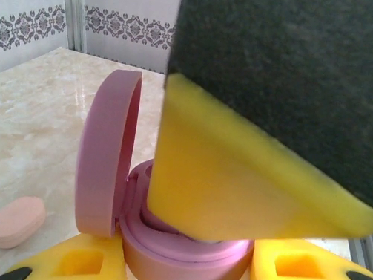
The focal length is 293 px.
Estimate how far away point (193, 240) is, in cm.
7.1
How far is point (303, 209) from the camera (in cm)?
4.0
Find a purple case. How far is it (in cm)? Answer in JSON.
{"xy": [176, 248], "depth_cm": 6.9}
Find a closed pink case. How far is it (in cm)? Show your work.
Pixel: (16, 221)
Opposite edges: (7, 205), (29, 238)
Apparent size = sqrt((29 - 7)^2 + (238 - 205)^2) = 40 px
Actual size: about 4.4 cm
Depth = focal length * actual size / apparent size = 293 * 4.4 / 40 = 32.2 cm
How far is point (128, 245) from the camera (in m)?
0.072
